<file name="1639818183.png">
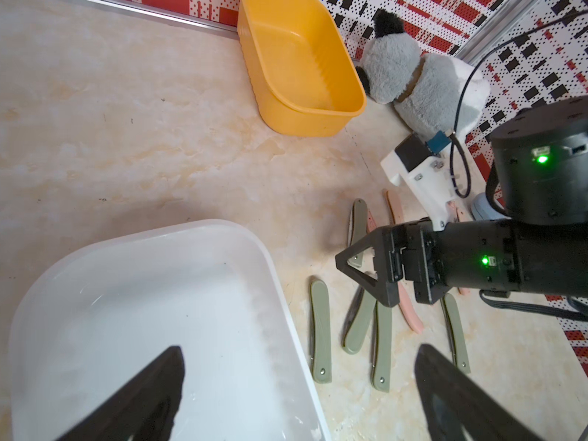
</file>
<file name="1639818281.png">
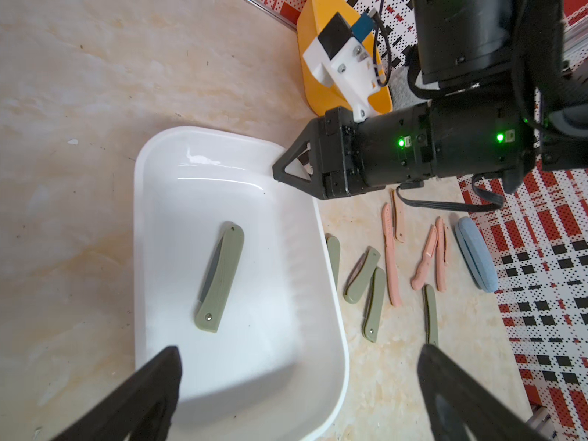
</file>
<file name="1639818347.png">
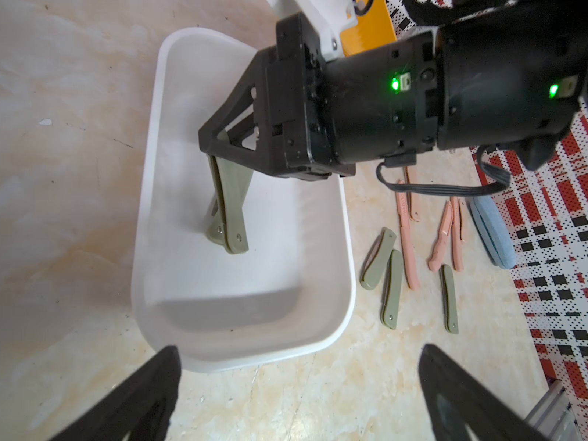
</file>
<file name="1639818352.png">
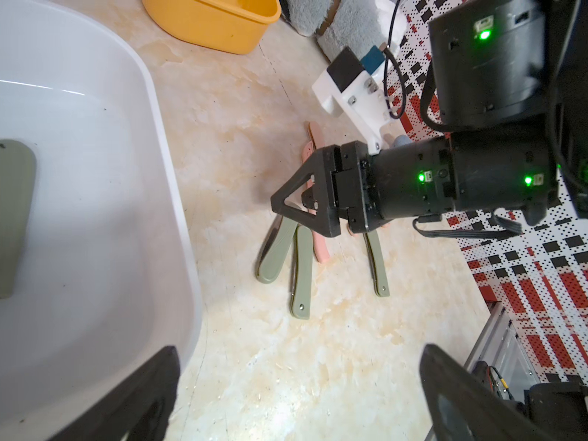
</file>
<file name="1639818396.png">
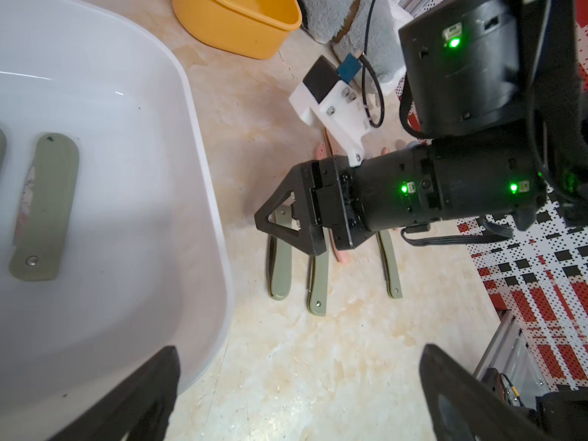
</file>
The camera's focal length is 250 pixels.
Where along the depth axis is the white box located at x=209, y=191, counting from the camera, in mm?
about 174mm

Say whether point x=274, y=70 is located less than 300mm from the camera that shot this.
no

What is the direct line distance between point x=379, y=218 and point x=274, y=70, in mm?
about 288mm

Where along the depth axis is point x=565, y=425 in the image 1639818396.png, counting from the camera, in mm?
about 273mm

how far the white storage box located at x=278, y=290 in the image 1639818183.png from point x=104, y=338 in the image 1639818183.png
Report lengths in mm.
about 147mm

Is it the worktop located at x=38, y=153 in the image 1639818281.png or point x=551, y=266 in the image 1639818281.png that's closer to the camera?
the worktop located at x=38, y=153 in the image 1639818281.png

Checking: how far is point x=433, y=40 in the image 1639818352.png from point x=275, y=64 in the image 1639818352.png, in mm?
about 295mm

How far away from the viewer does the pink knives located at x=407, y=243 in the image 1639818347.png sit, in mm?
about 371mm

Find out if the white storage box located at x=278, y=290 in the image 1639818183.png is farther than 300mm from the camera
no

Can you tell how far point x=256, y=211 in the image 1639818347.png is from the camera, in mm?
about 256mm

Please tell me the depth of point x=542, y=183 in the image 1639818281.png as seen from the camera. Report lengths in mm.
about 597mm

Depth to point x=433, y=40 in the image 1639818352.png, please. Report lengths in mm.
about 141mm

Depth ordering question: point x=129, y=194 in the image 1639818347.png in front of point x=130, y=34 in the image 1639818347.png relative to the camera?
yes

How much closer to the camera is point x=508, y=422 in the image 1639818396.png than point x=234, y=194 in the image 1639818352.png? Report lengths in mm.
208mm

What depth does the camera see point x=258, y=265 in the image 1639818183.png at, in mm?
about 233mm

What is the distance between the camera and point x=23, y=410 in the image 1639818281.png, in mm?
about 160mm

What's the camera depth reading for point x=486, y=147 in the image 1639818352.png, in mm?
about 157mm

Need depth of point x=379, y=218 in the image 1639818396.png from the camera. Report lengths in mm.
about 188mm

